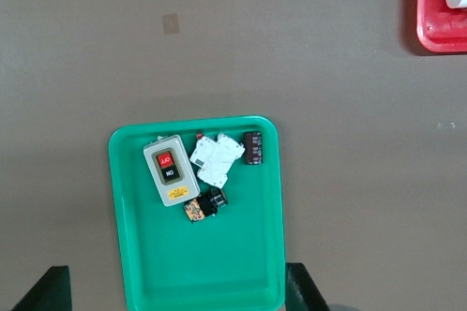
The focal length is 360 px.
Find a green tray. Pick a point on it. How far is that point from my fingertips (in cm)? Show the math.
Where the fingertips would meet: at (179, 271), depth ≈ 16.4 cm
Green tray: at (217, 266), depth ≈ 61.7 cm
Forward = object depth − fingertip depth = 61.7 − 16.4 = 45.3 cm
Right of the fingertips ≈ 3.5 cm
Down from the fingertips ≈ 16.3 cm
Distance = √(forward² + right² + down²) = √(45.3² + 3.5² + 16.3²) = 48.3 cm
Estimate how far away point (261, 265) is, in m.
0.616
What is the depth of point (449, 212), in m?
0.612
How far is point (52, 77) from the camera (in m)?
0.575
